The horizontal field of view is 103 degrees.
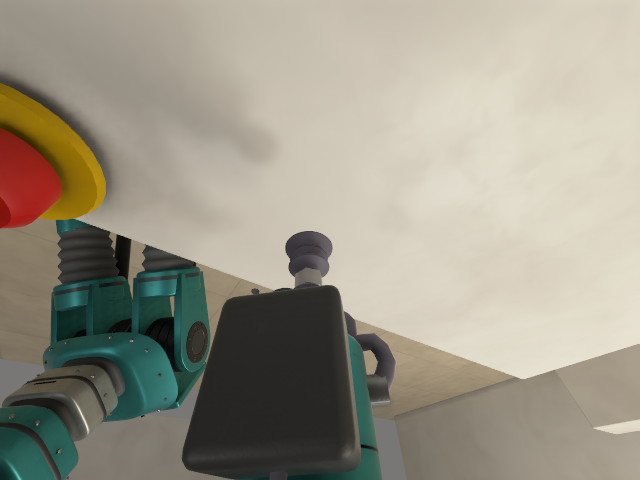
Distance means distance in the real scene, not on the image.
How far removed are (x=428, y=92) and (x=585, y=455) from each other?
3.590 m

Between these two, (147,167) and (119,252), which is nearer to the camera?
(147,167)

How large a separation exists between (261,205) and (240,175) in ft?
0.090

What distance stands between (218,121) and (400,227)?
0.506 ft

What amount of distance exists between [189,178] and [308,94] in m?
0.098

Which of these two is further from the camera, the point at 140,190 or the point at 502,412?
the point at 502,412

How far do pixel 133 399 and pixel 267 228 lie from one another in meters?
0.469

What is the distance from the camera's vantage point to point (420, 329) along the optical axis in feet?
1.112

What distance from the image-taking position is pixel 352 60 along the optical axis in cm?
13.4

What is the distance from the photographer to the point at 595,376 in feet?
5.958

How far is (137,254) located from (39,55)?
1.454 metres

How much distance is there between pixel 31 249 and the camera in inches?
50.39

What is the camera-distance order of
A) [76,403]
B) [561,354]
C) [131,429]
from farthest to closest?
[131,429] > [561,354] > [76,403]

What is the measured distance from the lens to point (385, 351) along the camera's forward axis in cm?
8.9

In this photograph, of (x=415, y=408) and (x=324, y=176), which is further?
(x=415, y=408)

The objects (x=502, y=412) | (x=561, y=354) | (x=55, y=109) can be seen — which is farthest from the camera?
(x=502, y=412)

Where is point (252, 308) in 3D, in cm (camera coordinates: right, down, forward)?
(-1.7, 1.7, 6.5)

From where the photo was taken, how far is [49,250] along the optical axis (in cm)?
128.9

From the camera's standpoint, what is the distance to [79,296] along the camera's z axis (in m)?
0.501

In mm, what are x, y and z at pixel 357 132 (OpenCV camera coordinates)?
(23, -67, 160)

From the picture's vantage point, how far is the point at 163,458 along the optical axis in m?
3.172

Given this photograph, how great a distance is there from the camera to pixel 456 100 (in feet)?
0.489

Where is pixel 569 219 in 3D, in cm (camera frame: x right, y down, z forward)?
(20.9, -1.7, 21.5)
